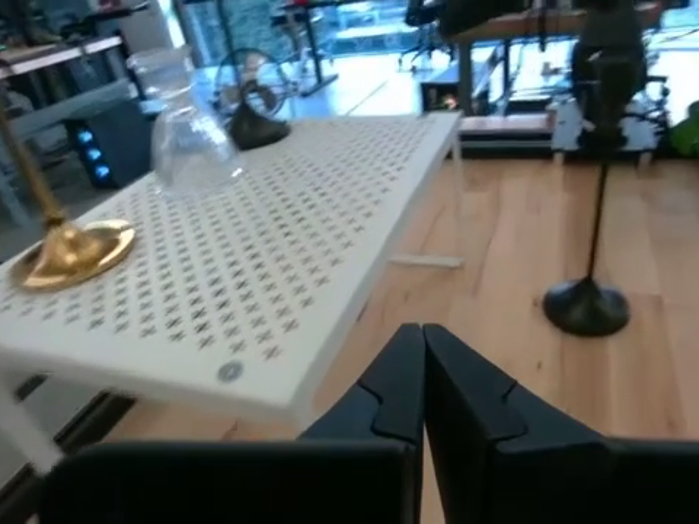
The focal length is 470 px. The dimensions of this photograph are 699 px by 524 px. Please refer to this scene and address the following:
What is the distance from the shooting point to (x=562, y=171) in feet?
2.086

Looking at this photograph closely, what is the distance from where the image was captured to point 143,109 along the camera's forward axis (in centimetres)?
359.3

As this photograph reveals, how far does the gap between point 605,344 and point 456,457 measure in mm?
353

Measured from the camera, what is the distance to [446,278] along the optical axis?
1.572 feet

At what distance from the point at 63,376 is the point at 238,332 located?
8.6cm

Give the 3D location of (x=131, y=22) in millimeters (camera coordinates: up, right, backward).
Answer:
(2119, -1918, -4288)

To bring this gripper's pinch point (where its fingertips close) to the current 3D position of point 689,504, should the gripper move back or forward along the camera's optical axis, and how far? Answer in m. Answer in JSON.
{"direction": "back", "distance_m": 0.074}

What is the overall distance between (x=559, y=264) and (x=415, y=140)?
0.698ft

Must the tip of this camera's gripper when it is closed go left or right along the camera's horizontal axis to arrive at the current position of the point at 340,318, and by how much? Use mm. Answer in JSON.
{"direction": "left", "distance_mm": 21}

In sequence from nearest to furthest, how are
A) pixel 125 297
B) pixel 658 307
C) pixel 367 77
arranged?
pixel 125 297 → pixel 658 307 → pixel 367 77

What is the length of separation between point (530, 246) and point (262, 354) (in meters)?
0.387

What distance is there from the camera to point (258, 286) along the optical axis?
0.235 m

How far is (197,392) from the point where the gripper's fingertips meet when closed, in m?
0.111

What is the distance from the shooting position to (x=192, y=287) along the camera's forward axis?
0.245m

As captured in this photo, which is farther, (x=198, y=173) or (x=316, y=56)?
(x=316, y=56)

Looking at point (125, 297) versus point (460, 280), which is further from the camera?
point (460, 280)

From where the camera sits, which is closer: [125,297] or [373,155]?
[125,297]

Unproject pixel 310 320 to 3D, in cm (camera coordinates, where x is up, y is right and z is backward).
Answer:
(-2.5, -1.6, -20.5)

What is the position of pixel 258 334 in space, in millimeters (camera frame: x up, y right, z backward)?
(-31, -39, -204)

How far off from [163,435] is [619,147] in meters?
0.640

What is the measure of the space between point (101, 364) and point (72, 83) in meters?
4.127

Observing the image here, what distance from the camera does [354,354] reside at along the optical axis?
41.4 centimetres

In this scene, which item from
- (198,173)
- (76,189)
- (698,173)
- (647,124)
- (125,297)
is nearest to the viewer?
(125,297)

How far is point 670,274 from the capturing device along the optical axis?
423 mm

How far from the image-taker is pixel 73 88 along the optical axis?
360.6 cm

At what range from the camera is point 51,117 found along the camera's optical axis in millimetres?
3356

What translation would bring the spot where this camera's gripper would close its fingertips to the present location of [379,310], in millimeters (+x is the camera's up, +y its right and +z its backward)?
(-27, 12, -347)
